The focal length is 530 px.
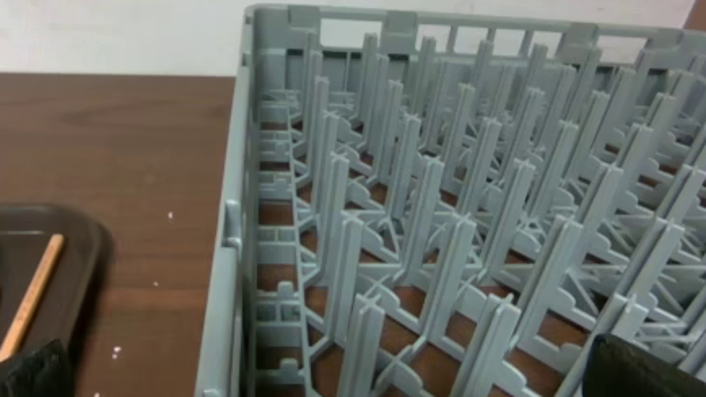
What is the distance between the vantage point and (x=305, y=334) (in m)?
0.28

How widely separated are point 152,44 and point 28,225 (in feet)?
0.91

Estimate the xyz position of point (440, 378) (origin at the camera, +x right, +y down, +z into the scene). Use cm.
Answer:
(4.5, 9.4, 28.0)

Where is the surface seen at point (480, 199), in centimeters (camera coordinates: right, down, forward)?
(9.6, 0.0, 40.7)

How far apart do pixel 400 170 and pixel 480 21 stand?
0.750 ft

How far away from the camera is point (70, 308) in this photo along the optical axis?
28.8 centimetres

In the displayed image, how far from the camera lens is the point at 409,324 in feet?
0.99

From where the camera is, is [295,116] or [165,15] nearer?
[295,116]

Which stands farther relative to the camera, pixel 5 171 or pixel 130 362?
pixel 5 171

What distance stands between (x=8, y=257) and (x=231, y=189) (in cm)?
18.3

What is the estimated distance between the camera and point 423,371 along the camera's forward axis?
28.2 centimetres

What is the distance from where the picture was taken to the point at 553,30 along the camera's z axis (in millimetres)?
523

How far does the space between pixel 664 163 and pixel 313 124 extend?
0.33 meters

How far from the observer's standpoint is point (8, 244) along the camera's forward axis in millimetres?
324

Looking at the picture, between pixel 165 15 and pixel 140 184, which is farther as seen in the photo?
pixel 165 15

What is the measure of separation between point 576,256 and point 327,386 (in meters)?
0.19

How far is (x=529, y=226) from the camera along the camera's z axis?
1.284ft

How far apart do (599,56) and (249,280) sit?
43.1 centimetres

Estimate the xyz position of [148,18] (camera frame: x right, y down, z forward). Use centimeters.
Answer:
(-21.2, -18.6, 52.9)

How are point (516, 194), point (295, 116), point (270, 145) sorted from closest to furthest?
point (516, 194)
point (270, 145)
point (295, 116)

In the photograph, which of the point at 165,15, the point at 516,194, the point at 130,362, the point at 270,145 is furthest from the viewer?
the point at 165,15

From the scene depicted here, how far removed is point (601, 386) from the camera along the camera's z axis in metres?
0.09

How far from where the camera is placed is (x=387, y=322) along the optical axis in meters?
0.31
